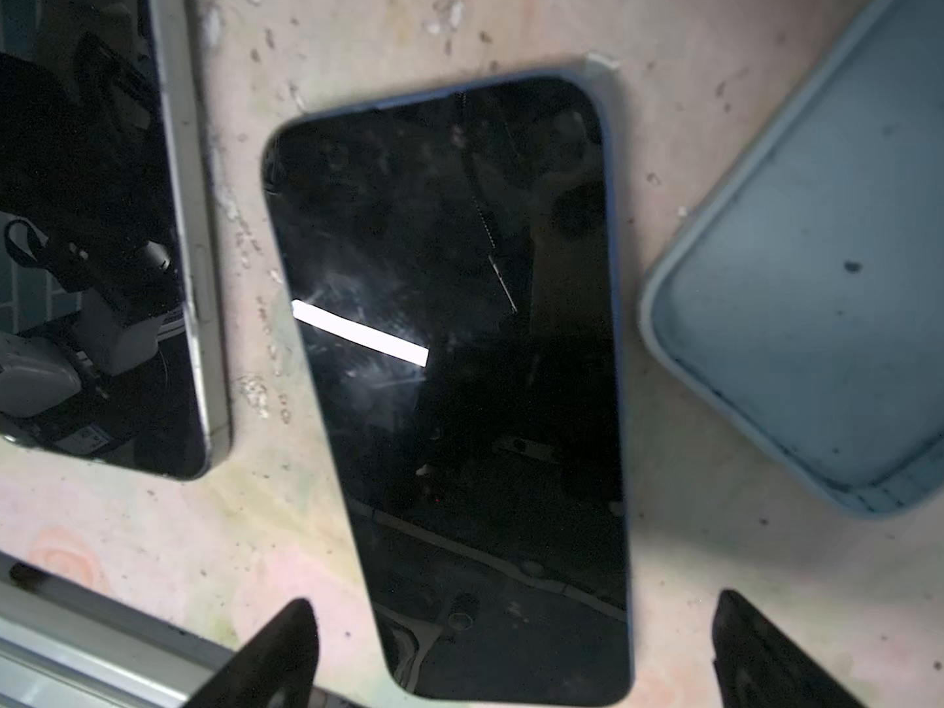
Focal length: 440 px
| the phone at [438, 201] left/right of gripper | left |
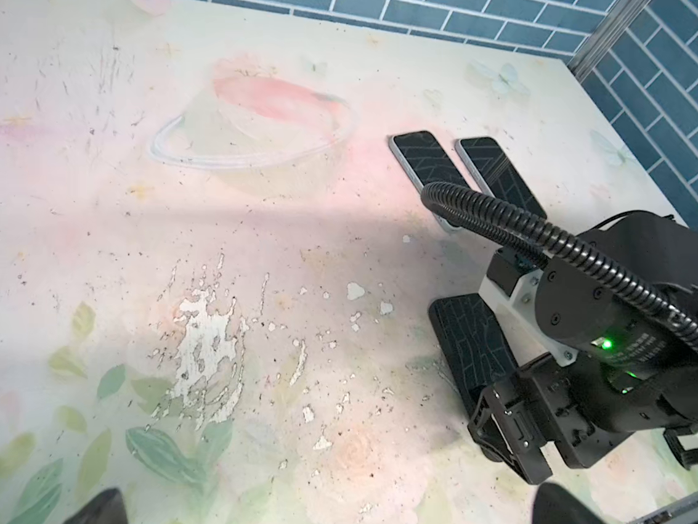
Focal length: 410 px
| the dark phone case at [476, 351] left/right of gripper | right |
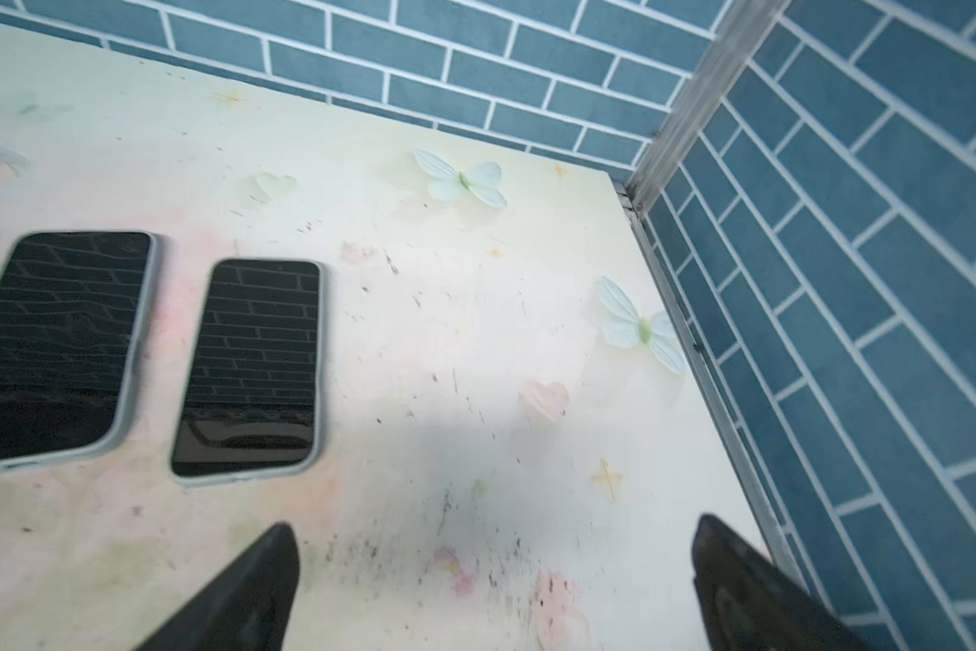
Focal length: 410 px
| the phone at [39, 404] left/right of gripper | left |
